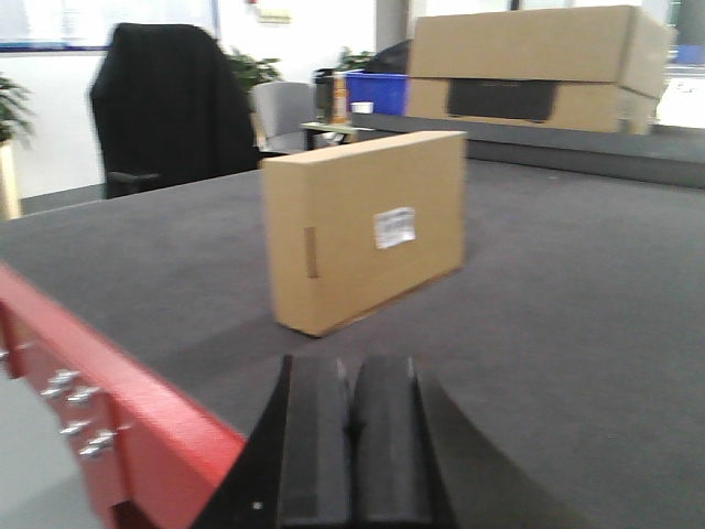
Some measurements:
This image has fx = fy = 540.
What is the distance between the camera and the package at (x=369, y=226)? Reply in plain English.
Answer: 51.0 cm or so.
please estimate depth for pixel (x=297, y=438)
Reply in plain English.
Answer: Looks like 9.1 cm.
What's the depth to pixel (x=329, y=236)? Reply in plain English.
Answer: Estimated at 47.6 cm.
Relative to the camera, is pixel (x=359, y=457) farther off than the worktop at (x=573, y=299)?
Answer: no
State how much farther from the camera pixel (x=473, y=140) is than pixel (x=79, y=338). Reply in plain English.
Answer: Just about 78.3 cm.
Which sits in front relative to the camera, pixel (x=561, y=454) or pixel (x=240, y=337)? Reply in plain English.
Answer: It's pixel (x=561, y=454).
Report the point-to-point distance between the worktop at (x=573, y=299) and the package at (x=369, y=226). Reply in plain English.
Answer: It's about 22.3 cm.
